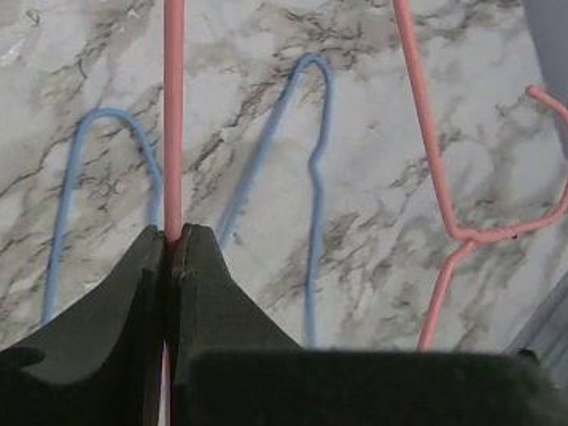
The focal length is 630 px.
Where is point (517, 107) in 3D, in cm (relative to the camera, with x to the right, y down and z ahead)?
(21.6, -10.0, 60.6)

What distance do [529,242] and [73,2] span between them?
0.48m

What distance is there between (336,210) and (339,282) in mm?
51

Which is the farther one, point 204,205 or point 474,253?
point 474,253

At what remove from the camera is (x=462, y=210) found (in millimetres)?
550

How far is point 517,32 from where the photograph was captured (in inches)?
23.70

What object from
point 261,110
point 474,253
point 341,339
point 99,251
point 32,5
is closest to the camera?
point 32,5

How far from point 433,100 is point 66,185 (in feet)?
1.05

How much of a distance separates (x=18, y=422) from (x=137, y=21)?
329mm

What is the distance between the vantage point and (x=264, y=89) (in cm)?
40.0

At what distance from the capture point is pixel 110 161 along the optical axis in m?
0.33

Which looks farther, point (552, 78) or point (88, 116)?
point (552, 78)

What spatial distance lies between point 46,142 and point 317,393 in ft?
0.99

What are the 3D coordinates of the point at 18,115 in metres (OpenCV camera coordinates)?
(-0.132, -0.048, 0.294)

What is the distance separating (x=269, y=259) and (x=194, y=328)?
0.33 metres

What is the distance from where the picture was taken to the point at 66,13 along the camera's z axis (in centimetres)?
30.8

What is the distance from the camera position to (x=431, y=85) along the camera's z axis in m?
0.52

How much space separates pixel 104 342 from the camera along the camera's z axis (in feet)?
0.26

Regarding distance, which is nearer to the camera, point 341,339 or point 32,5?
point 32,5

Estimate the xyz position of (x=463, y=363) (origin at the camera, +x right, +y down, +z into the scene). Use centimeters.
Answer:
(0.9, 0.8, 3.5)

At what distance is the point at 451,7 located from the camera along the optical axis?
53.2cm

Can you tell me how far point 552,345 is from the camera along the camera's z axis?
650 mm

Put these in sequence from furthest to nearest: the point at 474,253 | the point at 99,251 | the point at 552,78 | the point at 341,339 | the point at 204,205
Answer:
the point at 552,78 → the point at 474,253 → the point at 341,339 → the point at 204,205 → the point at 99,251
